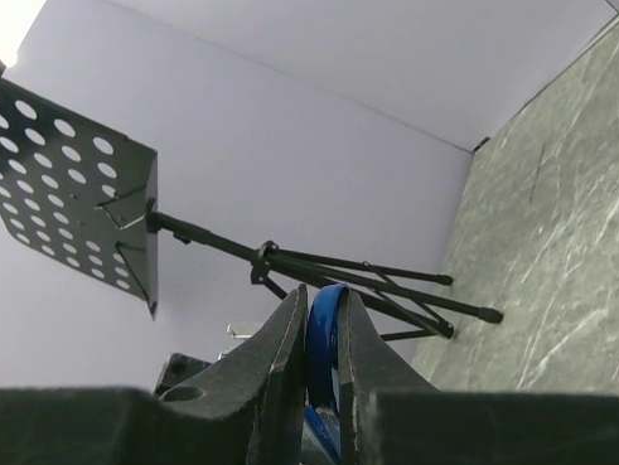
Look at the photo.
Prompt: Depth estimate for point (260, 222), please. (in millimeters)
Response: 923 millimeters

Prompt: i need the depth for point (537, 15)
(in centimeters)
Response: 68.6 centimeters

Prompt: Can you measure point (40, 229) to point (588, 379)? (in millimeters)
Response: 732 millimeters

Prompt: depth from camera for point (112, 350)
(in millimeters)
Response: 822 millimeters

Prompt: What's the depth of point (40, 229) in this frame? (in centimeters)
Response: 75.3 centimeters

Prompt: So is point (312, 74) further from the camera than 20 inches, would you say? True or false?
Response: true

